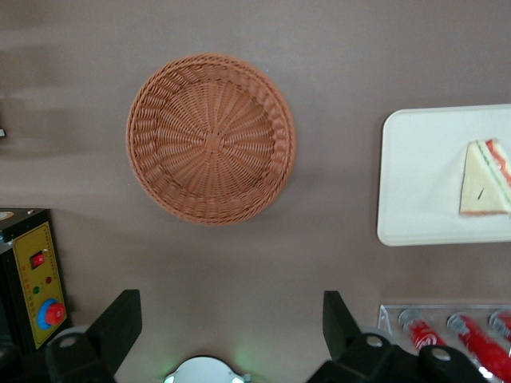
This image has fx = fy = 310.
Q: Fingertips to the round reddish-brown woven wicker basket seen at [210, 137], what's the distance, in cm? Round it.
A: Around 44 centimetres to the round reddish-brown woven wicker basket.
